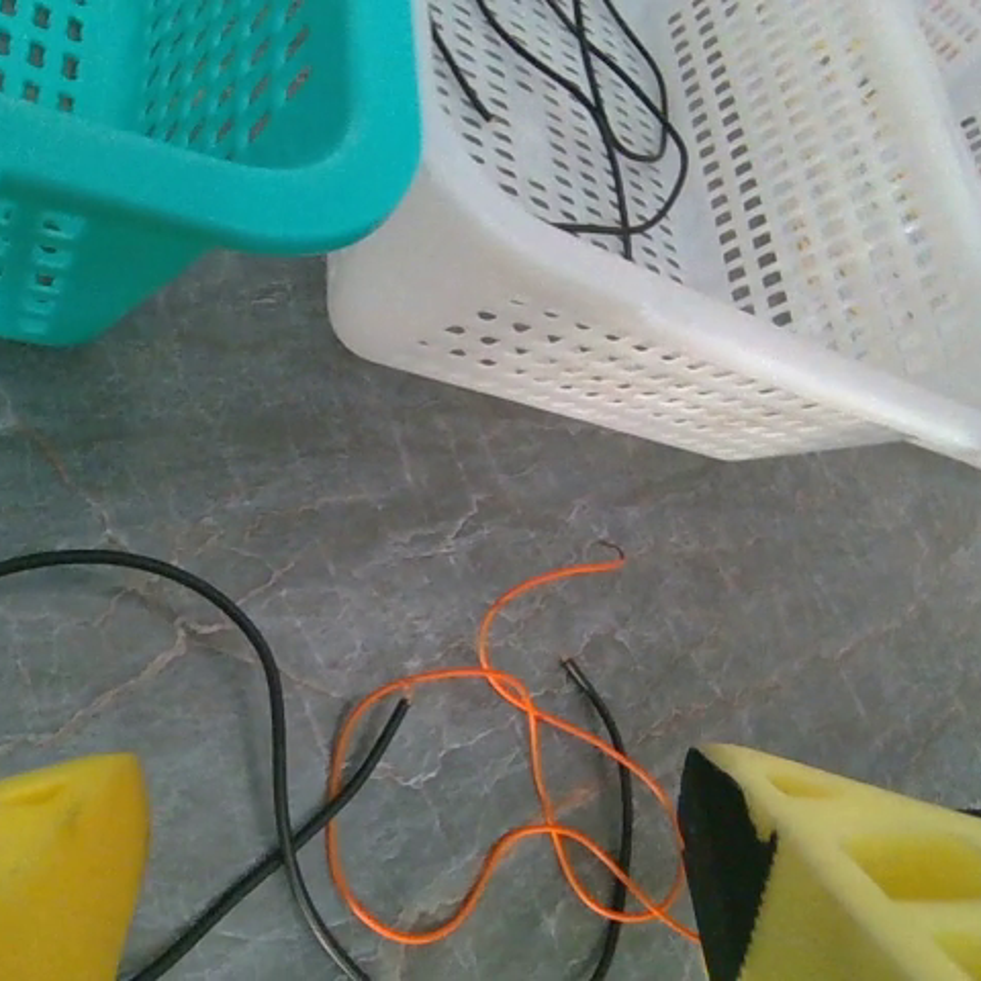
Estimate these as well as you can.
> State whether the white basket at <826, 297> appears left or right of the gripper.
right
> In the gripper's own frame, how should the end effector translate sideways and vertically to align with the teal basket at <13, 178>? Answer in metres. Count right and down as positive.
-0.049, -0.064
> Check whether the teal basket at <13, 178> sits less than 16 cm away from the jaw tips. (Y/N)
Y
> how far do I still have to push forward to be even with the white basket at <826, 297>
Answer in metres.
0.265
